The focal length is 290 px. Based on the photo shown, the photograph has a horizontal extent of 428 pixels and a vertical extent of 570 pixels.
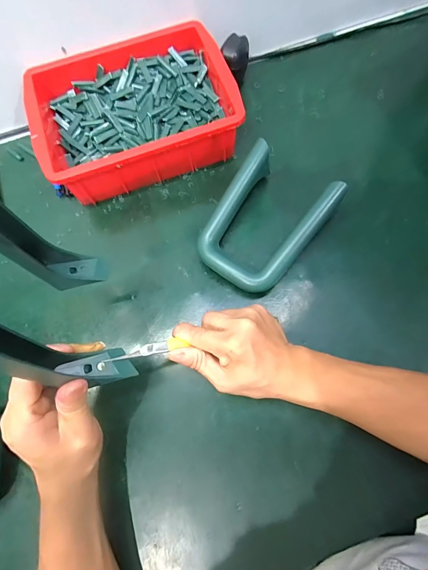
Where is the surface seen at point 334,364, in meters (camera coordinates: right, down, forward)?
(0.117, 0.078, 0.288)

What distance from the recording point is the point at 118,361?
0.872 feet

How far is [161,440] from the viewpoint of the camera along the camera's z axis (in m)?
0.32

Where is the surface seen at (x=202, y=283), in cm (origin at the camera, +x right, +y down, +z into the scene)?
(-1.4, -0.1, 36.4)

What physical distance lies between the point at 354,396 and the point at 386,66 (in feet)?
1.57

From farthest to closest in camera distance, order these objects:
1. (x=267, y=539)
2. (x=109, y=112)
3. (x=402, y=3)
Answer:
(x=402, y=3), (x=109, y=112), (x=267, y=539)

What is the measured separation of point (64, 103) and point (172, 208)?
21.4 cm

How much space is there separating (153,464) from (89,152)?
39.9 cm

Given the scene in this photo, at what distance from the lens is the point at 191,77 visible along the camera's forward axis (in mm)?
404

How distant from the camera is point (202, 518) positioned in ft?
0.97

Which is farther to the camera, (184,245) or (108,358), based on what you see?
(184,245)

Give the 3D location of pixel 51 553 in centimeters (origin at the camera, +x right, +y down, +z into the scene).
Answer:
(-13.1, 21.7, 23.8)

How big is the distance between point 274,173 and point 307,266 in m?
0.15

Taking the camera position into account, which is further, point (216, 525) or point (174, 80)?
point (174, 80)

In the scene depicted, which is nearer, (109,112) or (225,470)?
(225,470)

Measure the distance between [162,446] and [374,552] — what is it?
0.23 m

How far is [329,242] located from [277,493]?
28.6 centimetres

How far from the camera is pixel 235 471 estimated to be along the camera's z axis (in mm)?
305

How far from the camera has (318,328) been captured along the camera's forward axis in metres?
0.35

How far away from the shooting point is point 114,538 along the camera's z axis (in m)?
0.29

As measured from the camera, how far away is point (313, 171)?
0.41 meters

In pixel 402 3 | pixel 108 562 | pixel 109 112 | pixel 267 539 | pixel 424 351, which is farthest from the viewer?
pixel 402 3

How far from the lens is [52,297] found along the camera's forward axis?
1.211 ft
